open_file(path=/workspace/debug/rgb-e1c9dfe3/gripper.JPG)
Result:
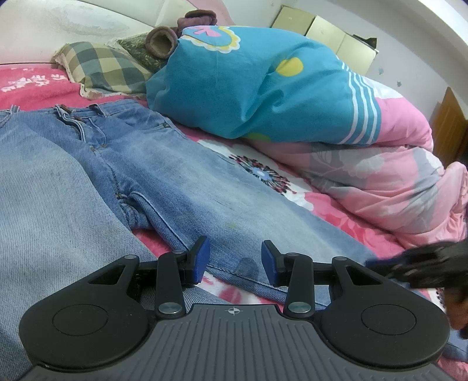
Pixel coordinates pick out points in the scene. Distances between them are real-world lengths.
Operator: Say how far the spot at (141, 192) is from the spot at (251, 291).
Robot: Around 0.107m.
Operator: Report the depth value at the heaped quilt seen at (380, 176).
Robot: Around 0.404m.
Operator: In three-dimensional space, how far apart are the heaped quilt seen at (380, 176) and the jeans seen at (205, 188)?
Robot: Around 0.404m.
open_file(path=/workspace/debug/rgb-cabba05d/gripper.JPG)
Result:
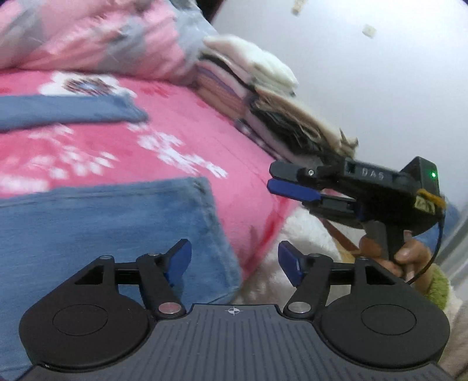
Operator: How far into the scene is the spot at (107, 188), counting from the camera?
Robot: Around 0.175m.
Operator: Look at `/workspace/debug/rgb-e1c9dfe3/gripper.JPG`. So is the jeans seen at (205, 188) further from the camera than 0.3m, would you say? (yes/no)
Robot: No.
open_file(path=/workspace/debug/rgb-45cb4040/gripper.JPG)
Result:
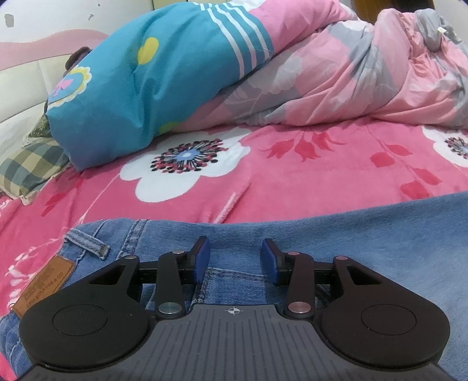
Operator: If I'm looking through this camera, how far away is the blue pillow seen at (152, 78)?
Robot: Around 0.318m.
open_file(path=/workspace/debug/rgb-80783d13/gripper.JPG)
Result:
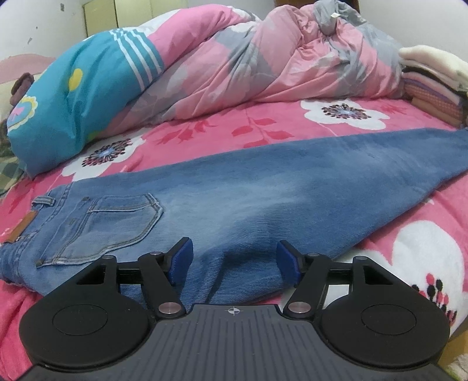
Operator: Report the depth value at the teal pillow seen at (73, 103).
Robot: Around 0.376m.
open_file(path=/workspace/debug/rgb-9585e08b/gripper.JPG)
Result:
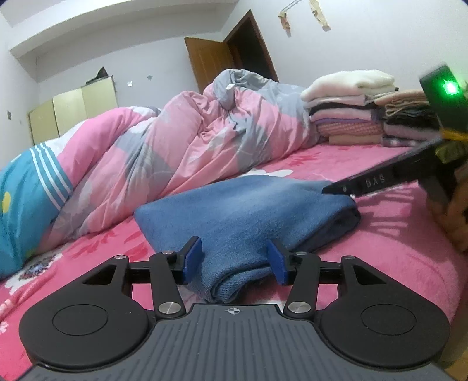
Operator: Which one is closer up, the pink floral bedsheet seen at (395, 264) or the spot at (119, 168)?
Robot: The pink floral bedsheet seen at (395, 264).
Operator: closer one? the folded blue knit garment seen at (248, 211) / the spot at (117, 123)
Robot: The folded blue knit garment seen at (248, 211).
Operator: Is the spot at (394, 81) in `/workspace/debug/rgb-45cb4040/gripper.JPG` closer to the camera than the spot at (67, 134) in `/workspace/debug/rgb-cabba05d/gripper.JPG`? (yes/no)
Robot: No.
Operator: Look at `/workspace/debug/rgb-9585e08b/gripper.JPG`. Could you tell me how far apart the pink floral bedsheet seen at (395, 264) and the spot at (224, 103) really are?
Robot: Around 0.801m.
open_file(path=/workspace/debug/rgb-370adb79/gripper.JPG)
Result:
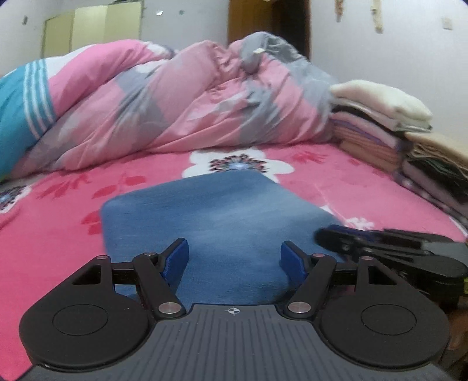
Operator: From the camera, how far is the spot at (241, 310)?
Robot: Around 0.061m.
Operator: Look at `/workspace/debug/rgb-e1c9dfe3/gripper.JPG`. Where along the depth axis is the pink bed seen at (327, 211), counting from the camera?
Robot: Around 0.389m.
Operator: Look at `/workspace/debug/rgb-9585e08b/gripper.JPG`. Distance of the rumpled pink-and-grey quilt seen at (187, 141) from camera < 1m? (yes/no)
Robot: Yes.
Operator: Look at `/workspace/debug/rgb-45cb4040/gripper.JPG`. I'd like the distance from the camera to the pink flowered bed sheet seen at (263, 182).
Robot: Around 0.261m.
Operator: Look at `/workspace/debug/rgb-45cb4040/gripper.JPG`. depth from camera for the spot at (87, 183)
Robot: Around 0.335m.
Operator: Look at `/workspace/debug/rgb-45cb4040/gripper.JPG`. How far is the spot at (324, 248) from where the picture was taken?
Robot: Around 0.149m.
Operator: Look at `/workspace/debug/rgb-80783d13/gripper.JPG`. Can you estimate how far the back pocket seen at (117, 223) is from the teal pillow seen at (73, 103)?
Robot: Around 0.401m.
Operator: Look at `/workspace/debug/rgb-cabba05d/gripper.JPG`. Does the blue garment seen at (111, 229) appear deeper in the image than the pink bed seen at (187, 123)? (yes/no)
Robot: No.
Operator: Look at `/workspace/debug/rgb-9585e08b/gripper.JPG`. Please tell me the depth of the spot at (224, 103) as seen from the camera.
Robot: Around 0.803m.
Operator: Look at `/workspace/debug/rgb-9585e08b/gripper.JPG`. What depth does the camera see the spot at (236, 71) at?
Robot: Around 0.851m.
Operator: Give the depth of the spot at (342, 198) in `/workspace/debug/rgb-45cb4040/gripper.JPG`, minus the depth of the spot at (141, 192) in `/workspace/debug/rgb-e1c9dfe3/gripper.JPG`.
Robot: 0.060m.
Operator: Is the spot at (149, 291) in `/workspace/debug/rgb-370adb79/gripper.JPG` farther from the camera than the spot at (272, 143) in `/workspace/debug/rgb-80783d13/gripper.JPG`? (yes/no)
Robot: No.
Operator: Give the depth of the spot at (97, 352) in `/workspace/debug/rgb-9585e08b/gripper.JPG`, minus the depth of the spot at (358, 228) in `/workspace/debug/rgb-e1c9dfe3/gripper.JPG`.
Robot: -0.357m.
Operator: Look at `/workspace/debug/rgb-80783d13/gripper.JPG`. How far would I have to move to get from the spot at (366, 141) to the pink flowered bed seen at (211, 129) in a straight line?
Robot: Around 0.308m.
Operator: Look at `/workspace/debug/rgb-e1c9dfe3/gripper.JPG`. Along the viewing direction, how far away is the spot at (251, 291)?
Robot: Around 0.138m.
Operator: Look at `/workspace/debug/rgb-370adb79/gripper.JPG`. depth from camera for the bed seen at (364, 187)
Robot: Around 0.386m.
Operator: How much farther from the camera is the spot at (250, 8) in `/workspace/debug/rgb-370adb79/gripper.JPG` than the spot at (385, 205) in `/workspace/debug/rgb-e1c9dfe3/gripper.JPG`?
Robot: 1.416m.
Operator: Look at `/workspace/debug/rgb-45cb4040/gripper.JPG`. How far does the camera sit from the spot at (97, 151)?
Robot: Around 0.343m.
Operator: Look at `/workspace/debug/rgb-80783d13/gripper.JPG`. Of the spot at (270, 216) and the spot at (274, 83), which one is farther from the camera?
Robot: The spot at (274, 83).
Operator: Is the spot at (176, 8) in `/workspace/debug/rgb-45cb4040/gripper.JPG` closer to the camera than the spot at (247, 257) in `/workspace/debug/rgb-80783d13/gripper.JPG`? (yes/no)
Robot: No.
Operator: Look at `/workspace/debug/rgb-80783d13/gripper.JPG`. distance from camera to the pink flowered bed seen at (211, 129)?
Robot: Around 0.454m.
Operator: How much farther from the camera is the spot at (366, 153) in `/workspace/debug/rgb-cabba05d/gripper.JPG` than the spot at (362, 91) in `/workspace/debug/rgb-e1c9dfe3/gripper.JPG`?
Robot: 0.864m.
